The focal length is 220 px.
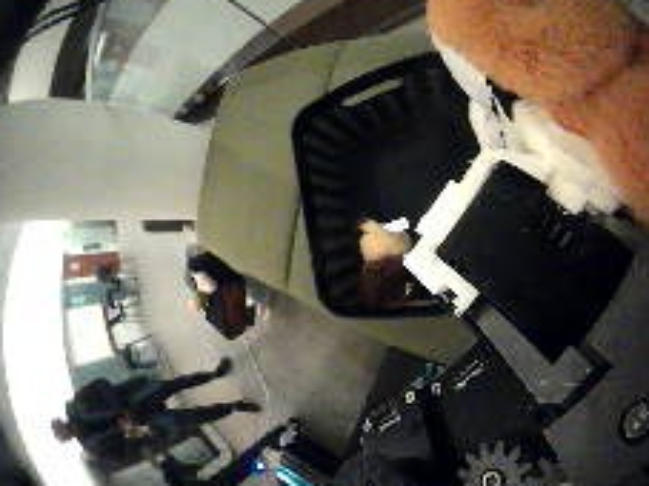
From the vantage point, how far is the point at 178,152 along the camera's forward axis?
3.196ft

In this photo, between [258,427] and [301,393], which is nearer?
[301,393]

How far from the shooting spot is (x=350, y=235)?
449mm

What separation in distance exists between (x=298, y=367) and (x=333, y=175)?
4.060 feet

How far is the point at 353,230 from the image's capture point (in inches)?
17.96

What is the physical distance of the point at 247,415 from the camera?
1713mm

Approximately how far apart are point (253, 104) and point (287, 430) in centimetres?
175.4

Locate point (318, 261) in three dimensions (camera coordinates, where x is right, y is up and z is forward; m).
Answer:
(-0.010, -0.031, 0.360)

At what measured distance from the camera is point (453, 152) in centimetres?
34.1

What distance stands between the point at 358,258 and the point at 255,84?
725 mm

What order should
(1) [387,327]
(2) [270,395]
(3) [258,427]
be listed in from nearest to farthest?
(1) [387,327]
(2) [270,395]
(3) [258,427]

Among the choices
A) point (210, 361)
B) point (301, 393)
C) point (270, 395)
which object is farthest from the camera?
point (210, 361)

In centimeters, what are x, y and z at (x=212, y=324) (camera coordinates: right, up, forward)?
(-70.2, -49.3, 121.6)

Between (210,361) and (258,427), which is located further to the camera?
(210,361)

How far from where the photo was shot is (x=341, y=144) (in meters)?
0.46

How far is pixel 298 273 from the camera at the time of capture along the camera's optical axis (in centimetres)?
57.9

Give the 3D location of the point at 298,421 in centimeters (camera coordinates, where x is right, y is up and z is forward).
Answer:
(-23.4, -131.3, 129.3)

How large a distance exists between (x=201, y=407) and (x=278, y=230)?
168.8cm

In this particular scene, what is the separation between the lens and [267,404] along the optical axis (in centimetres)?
148.0

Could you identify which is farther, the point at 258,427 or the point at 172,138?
the point at 258,427

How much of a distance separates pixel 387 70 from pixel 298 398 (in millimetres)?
1695

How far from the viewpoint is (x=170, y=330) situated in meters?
2.73

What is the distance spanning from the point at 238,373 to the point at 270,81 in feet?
6.73
